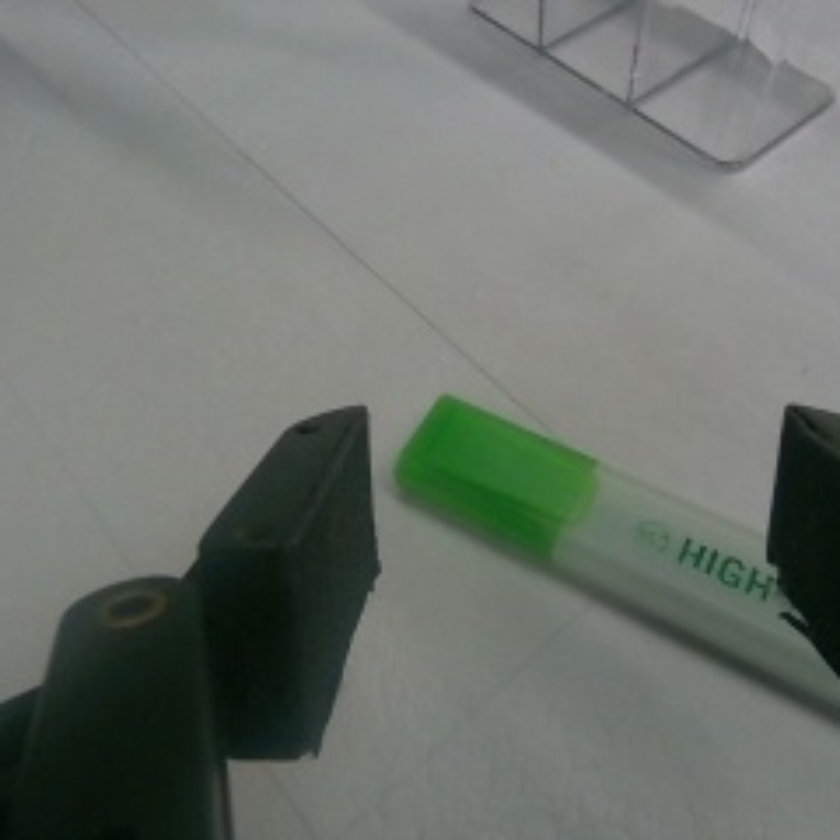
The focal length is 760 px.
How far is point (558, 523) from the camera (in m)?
0.16
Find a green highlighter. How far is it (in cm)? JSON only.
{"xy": [617, 533], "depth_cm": 15.5}
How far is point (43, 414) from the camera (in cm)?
18.8
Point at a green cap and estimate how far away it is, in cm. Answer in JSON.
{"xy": [509, 481], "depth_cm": 16.1}
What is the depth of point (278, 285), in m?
0.21
